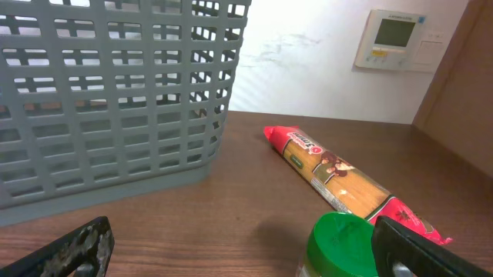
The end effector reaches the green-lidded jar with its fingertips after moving 7 cm to the right, 9 cm down and 7 cm forward.
